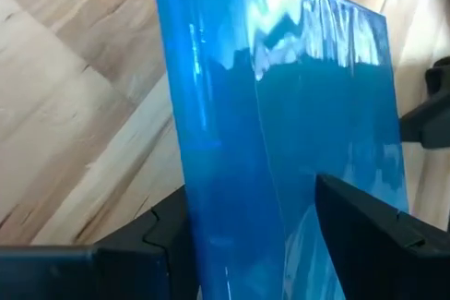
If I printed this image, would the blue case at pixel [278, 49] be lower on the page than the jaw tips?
No.
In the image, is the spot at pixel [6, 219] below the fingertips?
Yes.
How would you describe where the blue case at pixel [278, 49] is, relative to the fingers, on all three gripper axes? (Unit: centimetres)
About 0.3cm to the right, 4.8cm up and 2.1cm forward.
